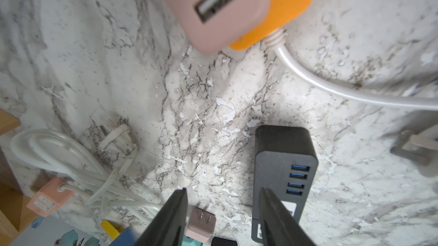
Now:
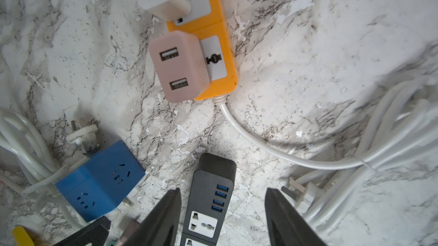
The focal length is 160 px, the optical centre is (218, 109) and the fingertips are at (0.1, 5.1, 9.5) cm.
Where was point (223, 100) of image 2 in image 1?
[280, 40]
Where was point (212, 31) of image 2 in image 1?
out of view
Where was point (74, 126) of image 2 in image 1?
[105, 131]
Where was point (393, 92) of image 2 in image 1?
out of view
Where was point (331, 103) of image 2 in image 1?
out of view
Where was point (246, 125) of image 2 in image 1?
[321, 70]
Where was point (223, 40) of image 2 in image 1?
out of view
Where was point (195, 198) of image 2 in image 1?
[262, 184]
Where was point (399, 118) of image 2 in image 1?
out of view
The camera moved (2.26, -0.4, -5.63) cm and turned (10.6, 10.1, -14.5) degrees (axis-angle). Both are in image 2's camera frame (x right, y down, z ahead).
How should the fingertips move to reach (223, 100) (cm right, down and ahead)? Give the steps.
Match in image 1: (280, 40)
Lens distortion: small
With the camera's turn undone = (280, 40) rotated by (-10.6, -10.1, 14.5) degrees = (257, 88)
Parallax in x = 257 - 223 = 34 px
Pixels from centre = 257 - 218 = 39 px
Depth = (focal length * move right - pixels from centre * move ahead) / parallax = (160 * 2.26 - 39 * (-5.63)) / 34 = (361.6 - (-219.57)) / 34 = 581.17 / 34 = 17.1 cm
Right of the camera = (x - centre x) * depth / focal length = (223 - 218) * 17.1 / 160 = 0.5 cm
Down from the camera = (y - centre y) * depth / focal length = (100 - 109) * 17.1 / 160 = -1.0 cm
From the fingertips = (right, down, depth) - fingertips = (0.5, -1.0, 17.1) - (0.1, 5.1, 9.5) = (0.4, -6.1, 7.6) cm
Would the fingertips close on that exact spot? no
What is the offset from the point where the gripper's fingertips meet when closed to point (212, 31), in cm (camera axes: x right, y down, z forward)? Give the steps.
Match in image 1: out of view, so can't triangulate
Estimated depth: about 13.3 cm
Right of the camera: about -0.5 cm
Down from the camera: about -6.0 cm
From the fingertips = (right, down, depth) - fingertips = (-0.5, -6.0, 13.3) - (0.1, 5.1, 9.5) = (-0.6, -11.1, 3.8) cm
Would the fingertips close on that exact spot? no
